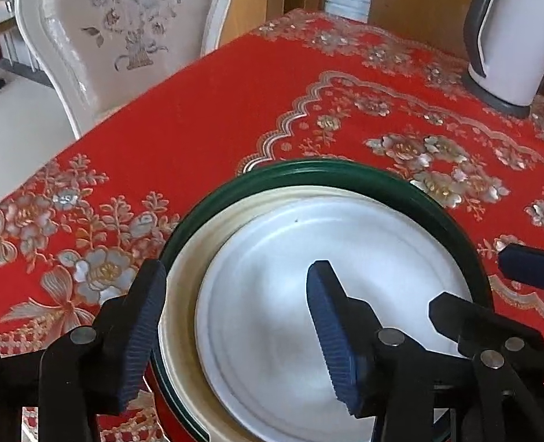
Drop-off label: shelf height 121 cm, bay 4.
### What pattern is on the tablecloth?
It has a pale, gold-toned floral pattern.

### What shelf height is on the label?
The label gives a shelf height of 121 cm.

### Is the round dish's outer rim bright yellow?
No, it's dark green.

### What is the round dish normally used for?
It is normally used for holding or serving food.

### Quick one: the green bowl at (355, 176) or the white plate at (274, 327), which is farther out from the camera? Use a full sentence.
Of the white plate at (274, 327) and the green bowl at (355, 176), the one with the larger depth is the green bowl.

